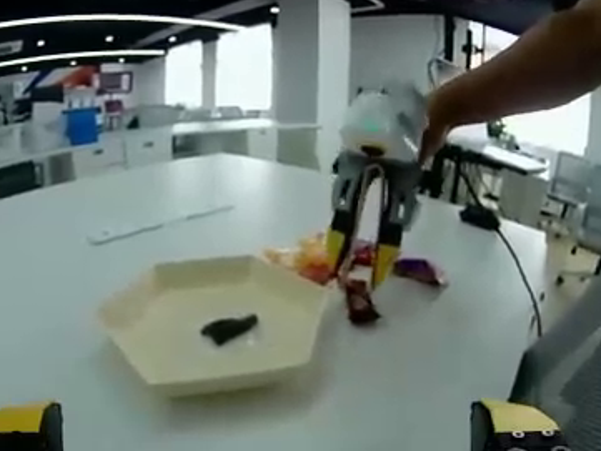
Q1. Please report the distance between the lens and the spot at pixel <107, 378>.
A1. 0.242 metres.

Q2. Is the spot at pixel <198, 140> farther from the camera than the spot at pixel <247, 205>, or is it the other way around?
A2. The spot at pixel <198, 140>.

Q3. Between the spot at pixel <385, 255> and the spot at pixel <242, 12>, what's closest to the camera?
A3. The spot at pixel <385, 255>.

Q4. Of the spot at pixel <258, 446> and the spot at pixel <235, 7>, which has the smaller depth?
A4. The spot at pixel <258, 446>.

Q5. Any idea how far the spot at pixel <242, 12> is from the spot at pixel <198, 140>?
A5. 3.039 metres.

